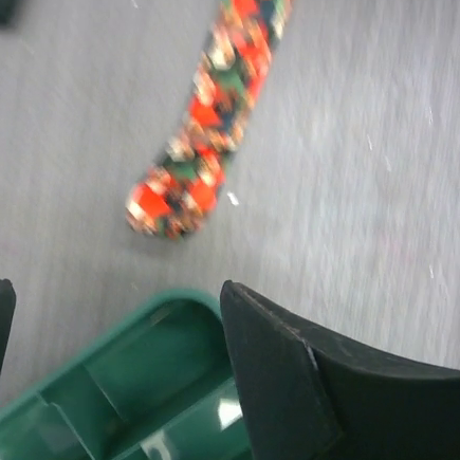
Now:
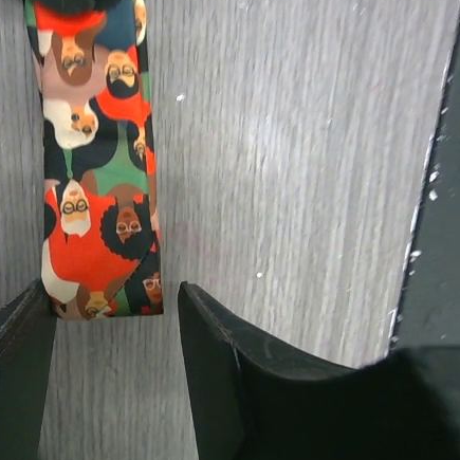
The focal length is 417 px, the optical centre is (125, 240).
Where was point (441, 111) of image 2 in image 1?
out of view
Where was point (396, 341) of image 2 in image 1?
out of view
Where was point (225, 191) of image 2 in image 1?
[412, 218]
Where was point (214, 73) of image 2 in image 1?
[409, 153]
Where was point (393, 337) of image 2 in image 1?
out of view
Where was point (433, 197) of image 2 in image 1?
out of view
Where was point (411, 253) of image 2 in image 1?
out of view
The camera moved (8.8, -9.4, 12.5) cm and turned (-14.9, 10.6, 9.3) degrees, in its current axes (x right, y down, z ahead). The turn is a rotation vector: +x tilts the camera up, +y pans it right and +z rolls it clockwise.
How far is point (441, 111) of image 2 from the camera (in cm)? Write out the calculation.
Same point in image 1: out of view, so can't triangulate
Depth ≈ 15.0 cm
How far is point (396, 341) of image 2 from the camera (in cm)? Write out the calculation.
Same point in image 1: out of view, so can't triangulate
Depth ≈ 17.2 cm
